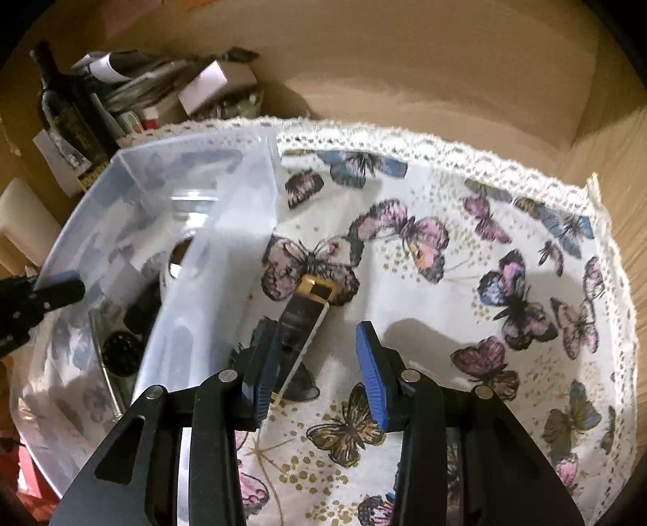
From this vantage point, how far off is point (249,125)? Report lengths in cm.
approx. 21.6 cm

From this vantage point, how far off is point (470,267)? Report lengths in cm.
approx. 15.6 cm

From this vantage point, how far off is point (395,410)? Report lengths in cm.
approx. 6.5 cm

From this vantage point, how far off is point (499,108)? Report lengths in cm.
approx. 19.0 cm

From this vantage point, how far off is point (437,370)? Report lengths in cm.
approx. 12.5 cm

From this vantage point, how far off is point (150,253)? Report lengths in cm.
approx. 18.7 cm

